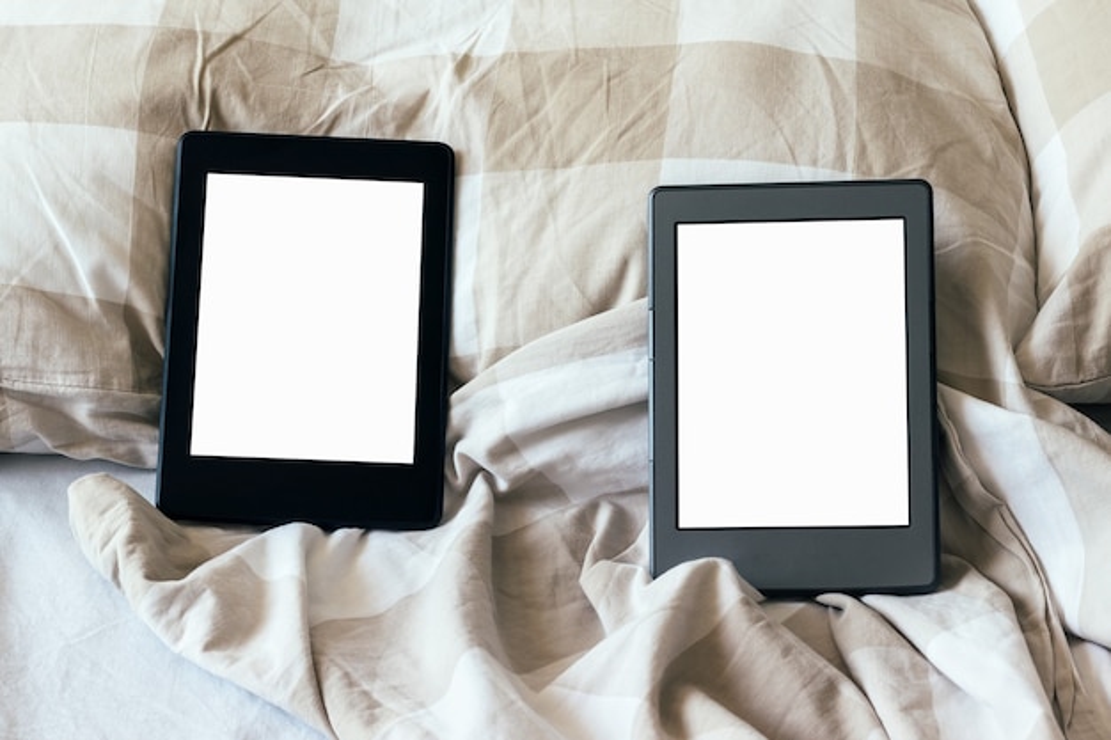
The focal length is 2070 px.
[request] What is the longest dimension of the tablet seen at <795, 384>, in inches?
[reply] 6.3 in or so.
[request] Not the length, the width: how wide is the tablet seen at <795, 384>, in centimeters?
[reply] Around 11.1 cm, I'd say.
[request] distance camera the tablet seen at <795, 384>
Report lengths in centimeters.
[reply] Maybe 81.6 cm.
